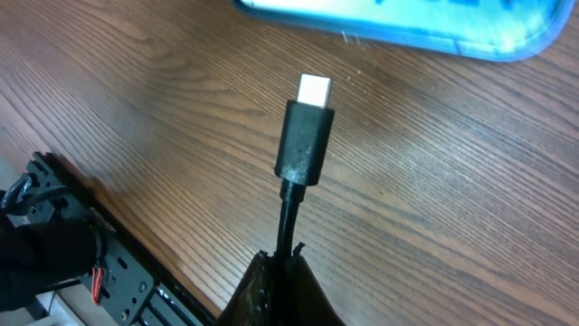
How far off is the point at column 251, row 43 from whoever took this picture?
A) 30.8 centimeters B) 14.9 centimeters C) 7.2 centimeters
A)
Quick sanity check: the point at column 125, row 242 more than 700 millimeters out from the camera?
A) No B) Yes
A)
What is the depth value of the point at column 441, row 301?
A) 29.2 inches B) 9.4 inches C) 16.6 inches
B)
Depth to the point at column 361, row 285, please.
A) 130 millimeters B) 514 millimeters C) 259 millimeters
C)
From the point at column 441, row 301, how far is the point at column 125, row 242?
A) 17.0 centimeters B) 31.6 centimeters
B)
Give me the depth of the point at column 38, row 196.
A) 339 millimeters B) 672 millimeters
A)
